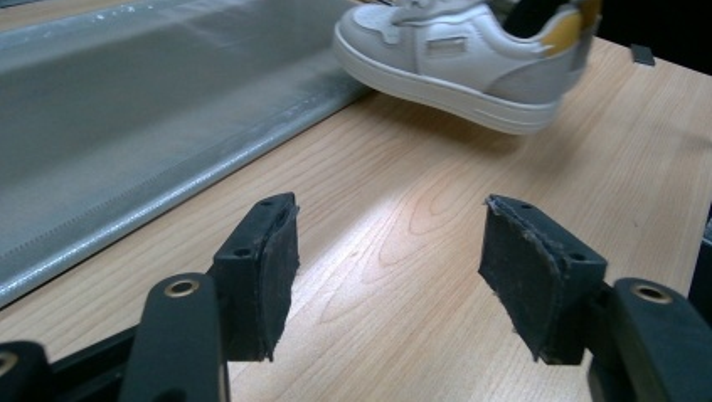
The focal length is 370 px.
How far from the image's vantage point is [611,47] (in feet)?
1.38

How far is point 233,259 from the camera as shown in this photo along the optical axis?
7.0 cm

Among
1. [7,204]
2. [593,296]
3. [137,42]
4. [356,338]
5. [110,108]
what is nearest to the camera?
[593,296]

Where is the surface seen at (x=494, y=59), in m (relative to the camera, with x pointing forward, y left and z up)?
(0.215, -0.081, 0.083)

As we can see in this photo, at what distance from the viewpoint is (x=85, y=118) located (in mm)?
254

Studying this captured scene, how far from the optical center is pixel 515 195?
247 millimetres

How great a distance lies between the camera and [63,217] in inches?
7.86

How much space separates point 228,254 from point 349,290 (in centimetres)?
12.6

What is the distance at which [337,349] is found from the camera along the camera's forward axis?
16.9 centimetres

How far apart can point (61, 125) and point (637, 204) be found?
40.0 centimetres

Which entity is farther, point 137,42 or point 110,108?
point 137,42

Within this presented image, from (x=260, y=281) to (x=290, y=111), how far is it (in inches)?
8.96

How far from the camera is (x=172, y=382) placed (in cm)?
4.8

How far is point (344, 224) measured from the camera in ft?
0.71

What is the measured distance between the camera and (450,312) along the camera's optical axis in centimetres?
18.6

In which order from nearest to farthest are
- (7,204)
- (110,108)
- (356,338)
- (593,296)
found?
(593,296)
(356,338)
(7,204)
(110,108)

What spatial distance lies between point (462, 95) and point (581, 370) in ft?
0.55

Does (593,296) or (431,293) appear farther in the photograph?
(431,293)

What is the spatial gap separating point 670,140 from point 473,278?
0.25 m

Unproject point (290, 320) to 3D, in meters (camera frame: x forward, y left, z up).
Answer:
(0.176, 0.032, -0.058)

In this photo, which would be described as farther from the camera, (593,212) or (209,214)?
(593,212)

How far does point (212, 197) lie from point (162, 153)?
2.06 inches

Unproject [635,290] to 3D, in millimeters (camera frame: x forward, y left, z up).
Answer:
(65, -50, -16)
